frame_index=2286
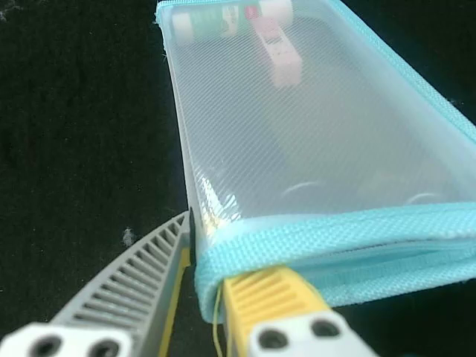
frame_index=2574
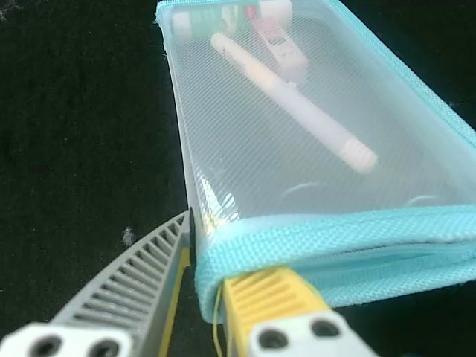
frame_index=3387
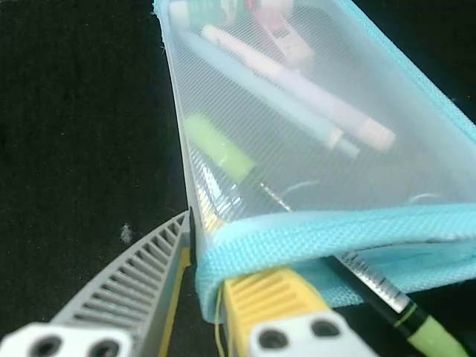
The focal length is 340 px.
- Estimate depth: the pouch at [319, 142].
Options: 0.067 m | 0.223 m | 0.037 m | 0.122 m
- 0.223 m
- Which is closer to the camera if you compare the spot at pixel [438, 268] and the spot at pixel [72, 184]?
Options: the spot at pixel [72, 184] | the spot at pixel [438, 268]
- the spot at pixel [438, 268]
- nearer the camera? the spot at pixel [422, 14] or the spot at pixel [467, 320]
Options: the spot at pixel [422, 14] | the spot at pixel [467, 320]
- the spot at pixel [467, 320]
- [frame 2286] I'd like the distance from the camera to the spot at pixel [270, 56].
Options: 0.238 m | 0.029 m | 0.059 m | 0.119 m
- 0.238 m
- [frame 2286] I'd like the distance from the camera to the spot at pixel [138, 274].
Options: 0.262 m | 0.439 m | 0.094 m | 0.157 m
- 0.094 m
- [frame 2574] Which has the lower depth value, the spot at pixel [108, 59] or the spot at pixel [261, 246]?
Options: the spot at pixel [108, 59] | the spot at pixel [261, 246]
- the spot at pixel [261, 246]
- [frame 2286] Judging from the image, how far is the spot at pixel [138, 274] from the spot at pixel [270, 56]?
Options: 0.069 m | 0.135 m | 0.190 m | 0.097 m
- 0.190 m
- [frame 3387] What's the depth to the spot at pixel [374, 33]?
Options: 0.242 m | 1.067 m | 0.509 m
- 0.242 m
